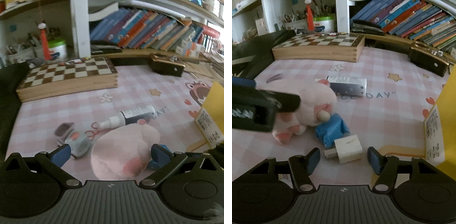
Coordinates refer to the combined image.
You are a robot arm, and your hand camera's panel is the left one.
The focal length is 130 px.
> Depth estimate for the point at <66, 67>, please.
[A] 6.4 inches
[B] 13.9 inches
B
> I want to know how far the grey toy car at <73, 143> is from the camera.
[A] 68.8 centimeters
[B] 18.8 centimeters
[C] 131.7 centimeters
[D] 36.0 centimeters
B
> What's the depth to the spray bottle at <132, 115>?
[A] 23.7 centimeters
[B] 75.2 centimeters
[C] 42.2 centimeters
A
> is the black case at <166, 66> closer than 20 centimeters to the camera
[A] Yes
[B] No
B
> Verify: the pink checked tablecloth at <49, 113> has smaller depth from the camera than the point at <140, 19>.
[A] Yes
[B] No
A
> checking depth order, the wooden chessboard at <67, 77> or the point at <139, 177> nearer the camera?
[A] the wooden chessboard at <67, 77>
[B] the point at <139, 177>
B
